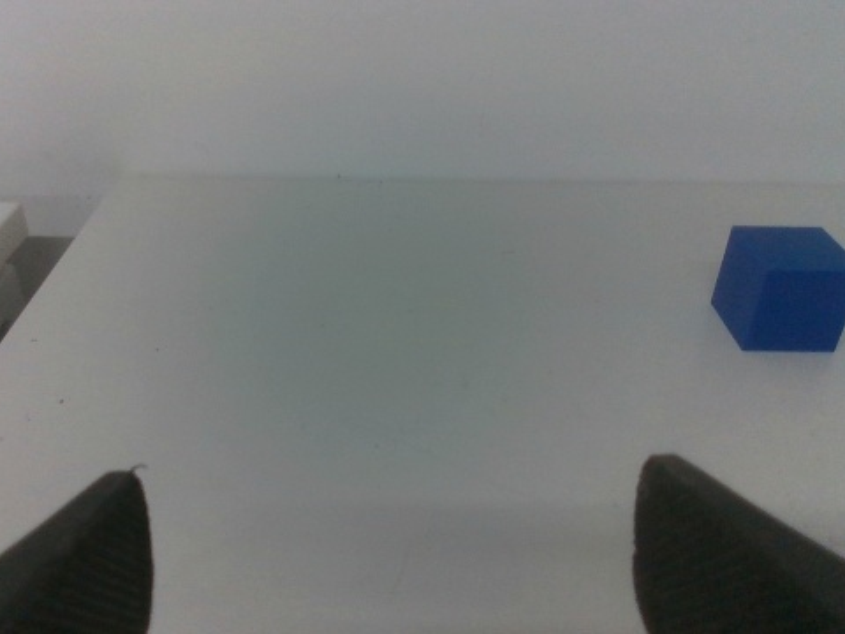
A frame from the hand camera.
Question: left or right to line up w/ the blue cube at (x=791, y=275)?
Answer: Right

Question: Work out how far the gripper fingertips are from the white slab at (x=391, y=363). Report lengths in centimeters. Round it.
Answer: 30 centimeters

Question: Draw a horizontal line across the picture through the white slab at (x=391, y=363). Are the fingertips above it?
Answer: No

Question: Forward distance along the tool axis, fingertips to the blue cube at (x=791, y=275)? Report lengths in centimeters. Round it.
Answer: 28 centimeters

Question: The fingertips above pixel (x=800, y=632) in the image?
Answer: Yes

